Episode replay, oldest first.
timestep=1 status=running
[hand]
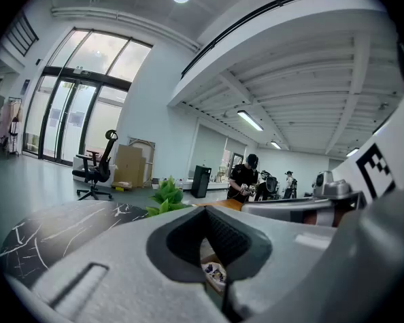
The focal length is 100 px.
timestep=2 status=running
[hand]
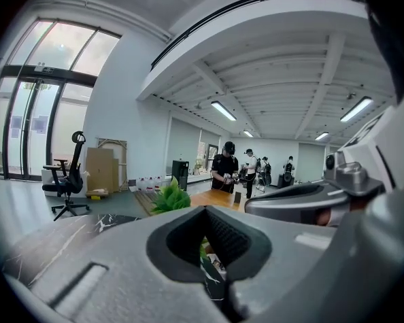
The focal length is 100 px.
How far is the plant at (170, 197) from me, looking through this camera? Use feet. 1.1
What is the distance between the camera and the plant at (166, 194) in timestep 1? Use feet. 1.4
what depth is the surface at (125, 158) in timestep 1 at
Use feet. 7.3
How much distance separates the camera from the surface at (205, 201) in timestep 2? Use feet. 4.5
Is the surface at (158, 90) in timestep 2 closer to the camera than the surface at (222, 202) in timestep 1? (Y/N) N
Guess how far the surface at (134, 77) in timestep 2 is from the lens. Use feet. 6.6
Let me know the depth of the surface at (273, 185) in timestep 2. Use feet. 15.6
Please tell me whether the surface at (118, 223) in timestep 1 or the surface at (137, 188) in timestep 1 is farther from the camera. surface at (137, 188) in timestep 1
